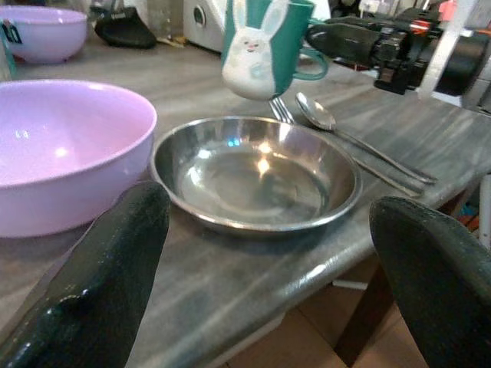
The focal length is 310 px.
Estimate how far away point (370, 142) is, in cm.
35.5
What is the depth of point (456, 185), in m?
0.296
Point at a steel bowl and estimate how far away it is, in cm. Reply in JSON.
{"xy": [256, 173], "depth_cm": 27.0}
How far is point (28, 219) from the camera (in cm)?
15.4
